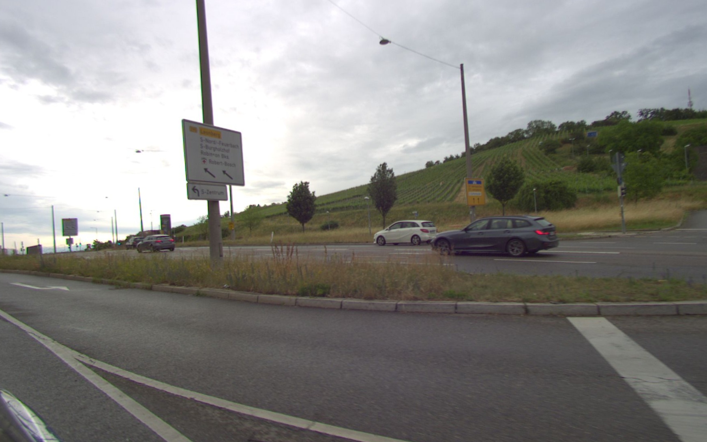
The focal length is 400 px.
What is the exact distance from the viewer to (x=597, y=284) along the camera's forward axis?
24.6ft

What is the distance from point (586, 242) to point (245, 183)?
11542 millimetres

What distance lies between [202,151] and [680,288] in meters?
11.9

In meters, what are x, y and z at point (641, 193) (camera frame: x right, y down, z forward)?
(29.02, -2.68, 40.64)

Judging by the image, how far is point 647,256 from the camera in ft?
40.8

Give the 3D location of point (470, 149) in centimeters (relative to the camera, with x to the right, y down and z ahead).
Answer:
(777, -463, 2703)

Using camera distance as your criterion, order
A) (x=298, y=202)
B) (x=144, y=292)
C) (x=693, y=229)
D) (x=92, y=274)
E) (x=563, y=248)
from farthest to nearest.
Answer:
(x=298, y=202) → (x=693, y=229) → (x=92, y=274) → (x=563, y=248) → (x=144, y=292)

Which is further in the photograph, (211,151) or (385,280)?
(211,151)

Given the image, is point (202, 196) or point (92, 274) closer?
point (202, 196)

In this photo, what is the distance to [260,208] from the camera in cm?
5992

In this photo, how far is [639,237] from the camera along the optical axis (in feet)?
70.4

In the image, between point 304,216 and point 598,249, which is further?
point 304,216

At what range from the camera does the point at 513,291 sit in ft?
23.5

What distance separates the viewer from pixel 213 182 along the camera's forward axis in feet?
41.2

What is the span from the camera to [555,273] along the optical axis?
10.1 meters

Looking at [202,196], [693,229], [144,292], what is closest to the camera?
[144,292]

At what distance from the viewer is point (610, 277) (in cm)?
923

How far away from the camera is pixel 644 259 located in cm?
1202

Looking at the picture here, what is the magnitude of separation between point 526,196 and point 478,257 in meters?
46.3

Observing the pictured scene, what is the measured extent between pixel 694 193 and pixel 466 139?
141ft

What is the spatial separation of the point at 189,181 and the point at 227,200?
1.44m

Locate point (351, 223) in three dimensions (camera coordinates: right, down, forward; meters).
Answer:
(-0.38, 0.41, 75.93)

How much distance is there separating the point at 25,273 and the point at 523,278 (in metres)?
22.9
